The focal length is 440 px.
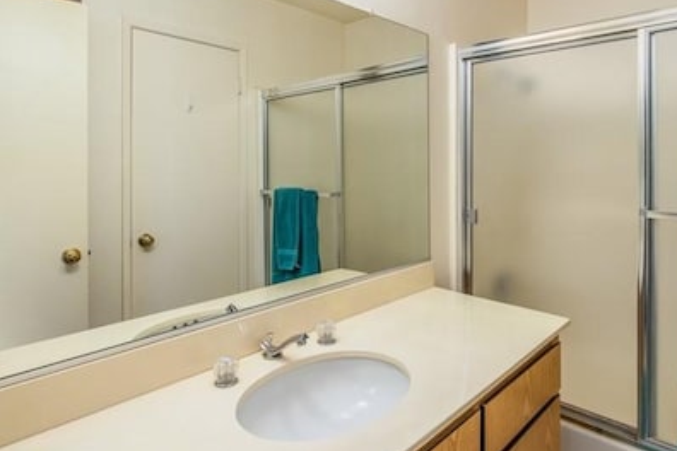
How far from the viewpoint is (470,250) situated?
1846 mm

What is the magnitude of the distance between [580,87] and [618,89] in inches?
5.2

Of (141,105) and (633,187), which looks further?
(633,187)

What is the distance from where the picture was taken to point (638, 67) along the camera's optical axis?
1.26m

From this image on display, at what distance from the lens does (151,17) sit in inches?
41.7

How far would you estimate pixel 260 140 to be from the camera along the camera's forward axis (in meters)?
1.25

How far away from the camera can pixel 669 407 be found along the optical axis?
1.36 m

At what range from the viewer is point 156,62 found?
3.54 feet

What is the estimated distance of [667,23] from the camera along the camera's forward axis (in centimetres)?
117

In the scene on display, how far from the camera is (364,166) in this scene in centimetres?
157

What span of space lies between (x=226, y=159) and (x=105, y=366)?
53cm

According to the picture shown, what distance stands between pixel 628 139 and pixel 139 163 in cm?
146

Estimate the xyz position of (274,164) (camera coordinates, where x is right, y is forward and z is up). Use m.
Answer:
(-0.17, 1.31, 0.18)

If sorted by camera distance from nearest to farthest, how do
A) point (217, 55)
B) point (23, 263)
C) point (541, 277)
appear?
point (23, 263) < point (217, 55) < point (541, 277)

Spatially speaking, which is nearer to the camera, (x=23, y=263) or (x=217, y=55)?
(x=23, y=263)

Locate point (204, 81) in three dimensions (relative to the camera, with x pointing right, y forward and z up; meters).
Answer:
(-0.33, 1.15, 0.37)

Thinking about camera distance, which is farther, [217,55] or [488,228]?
[488,228]

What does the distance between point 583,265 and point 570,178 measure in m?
0.33

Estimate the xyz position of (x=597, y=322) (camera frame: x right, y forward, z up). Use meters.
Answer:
(0.95, 1.51, -0.35)

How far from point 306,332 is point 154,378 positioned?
40 centimetres

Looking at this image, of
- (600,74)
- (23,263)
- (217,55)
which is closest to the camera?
(23,263)

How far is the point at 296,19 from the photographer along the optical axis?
1279 millimetres

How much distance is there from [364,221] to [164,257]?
2.19ft
